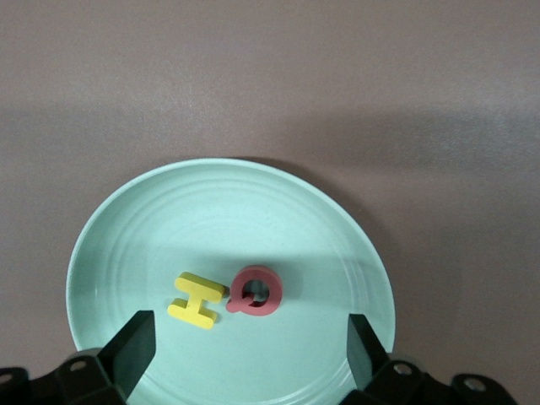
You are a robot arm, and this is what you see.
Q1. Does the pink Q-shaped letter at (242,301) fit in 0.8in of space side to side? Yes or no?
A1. no

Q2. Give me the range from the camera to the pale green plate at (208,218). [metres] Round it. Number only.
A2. 0.20

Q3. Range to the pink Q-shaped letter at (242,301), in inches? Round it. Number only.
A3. 8

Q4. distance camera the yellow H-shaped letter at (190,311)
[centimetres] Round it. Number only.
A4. 21

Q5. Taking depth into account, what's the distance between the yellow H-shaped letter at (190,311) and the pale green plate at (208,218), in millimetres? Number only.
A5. 62

